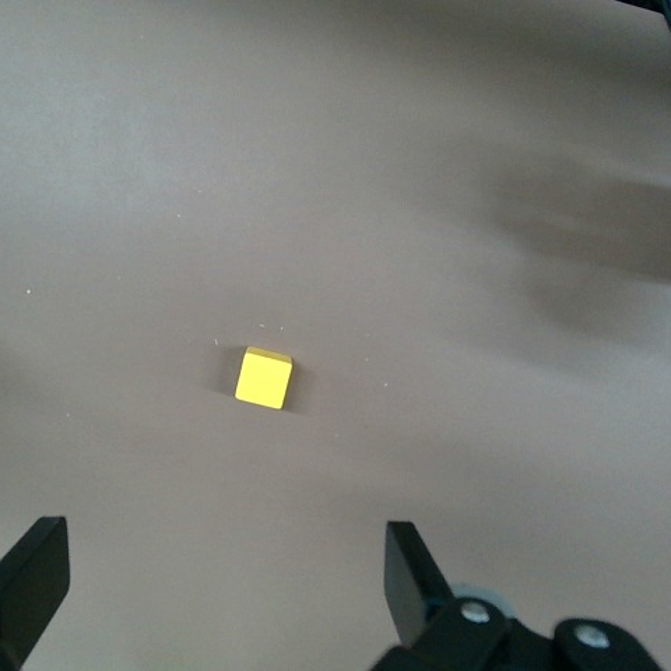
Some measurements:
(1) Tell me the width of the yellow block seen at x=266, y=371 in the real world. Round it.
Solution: 5 cm
